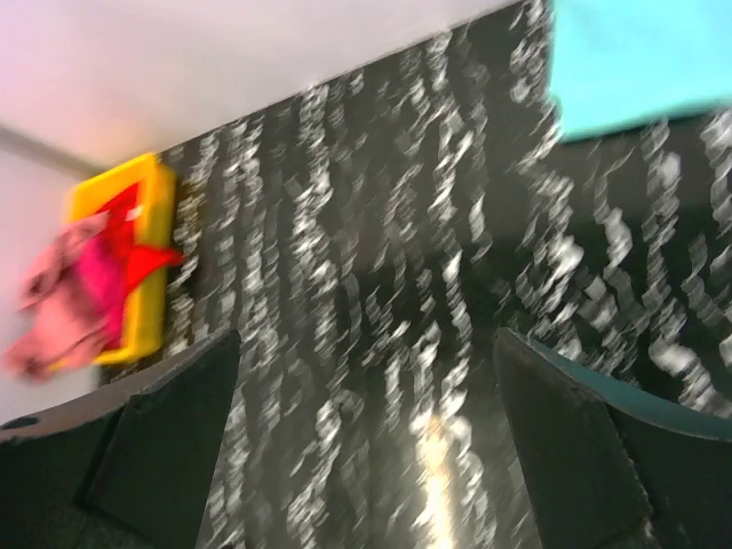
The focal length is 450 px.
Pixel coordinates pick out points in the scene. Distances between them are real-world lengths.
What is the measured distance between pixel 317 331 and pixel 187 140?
0.511 metres

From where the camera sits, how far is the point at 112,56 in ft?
2.154

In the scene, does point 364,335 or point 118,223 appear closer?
point 364,335

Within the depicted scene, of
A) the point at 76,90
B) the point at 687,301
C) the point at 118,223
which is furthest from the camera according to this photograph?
the point at 118,223

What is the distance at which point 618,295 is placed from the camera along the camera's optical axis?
44.2 cm

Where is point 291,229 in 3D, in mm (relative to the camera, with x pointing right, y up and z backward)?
(-120, 76, -677)

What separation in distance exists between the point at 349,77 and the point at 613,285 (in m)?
0.482

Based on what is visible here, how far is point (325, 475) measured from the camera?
1.840ft

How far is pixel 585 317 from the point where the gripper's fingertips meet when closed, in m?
0.375

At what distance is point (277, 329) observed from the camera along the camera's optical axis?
25.54 inches

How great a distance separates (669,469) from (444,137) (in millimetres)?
559

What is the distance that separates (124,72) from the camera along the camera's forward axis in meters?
0.689

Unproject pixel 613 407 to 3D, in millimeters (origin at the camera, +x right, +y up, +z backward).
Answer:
(45, -24, -82)

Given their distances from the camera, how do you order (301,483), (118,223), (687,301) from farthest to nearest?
1. (118,223)
2. (301,483)
3. (687,301)

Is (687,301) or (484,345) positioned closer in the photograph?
(687,301)

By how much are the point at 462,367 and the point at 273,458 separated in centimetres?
29.2

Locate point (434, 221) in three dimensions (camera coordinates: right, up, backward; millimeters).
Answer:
(79, 73, -561)

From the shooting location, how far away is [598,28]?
0.495 metres

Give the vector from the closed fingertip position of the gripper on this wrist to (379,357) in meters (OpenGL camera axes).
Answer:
(0.012, -0.078, -0.409)

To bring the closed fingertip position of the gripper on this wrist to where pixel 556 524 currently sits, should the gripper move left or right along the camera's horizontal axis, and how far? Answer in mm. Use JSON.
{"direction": "right", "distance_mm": 45}

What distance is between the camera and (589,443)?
0.284ft

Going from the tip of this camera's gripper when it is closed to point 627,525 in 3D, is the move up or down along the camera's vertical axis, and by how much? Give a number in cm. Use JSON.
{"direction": "down", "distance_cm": 2.2}

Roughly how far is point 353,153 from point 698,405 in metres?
0.500

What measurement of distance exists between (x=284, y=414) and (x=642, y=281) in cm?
46.0

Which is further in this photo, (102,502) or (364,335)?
(364,335)

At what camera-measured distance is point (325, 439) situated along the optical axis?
571mm

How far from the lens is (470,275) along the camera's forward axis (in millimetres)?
523
